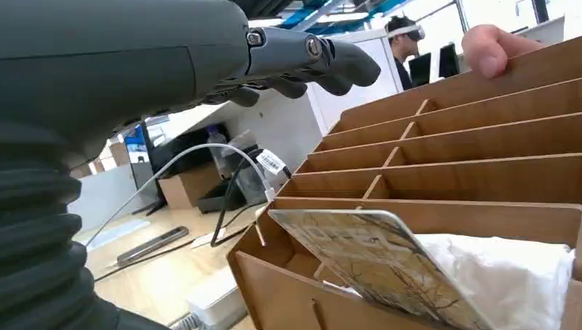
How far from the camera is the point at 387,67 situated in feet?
1.899

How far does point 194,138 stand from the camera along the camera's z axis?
1.074 m

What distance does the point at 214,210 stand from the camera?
0.844 meters

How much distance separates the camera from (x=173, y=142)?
1052 mm

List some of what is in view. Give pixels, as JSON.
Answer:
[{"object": "crumpled white wrapper", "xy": [512, 283]}, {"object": "card", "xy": [374, 264]}]
